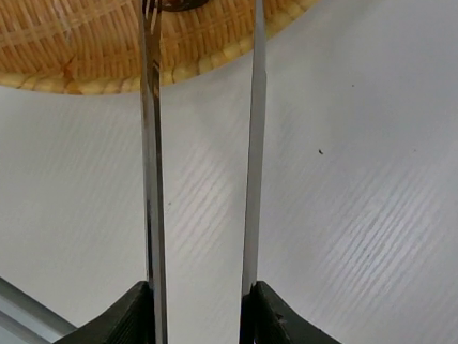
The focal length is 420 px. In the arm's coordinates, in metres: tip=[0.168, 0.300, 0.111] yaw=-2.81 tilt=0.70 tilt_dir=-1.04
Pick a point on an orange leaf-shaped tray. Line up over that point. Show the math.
Orange leaf-shaped tray: pixel (47, 30)
Where the gripper would land: (231, 233)
Gap right in the picture ≈ -0.097 m
Gap up in the picture ≈ 0.109 m
Picture right, in the arm's axes = (cos(yaw), sin(yaw)) = (cos(-2.81), sin(-2.81)) = (-0.946, -0.326)
Picture up, in the arm's axes = (-sin(yaw), cos(yaw)) = (0.326, -0.946)
Move = gap right × picture right + gap up × picture up = -0.097 × (-0.946, -0.326) + 0.109 × (0.326, -0.946) = (0.127, -0.071) m
Goal = tip + move = (0.168, 0.300) + (0.127, -0.071) = (0.295, 0.229) m
Length of the move = √(0.127² + (-0.071)²) = 0.145 m
Lined up before moving (within 0.02 m)? 0.145 ≥ 0.02, so no
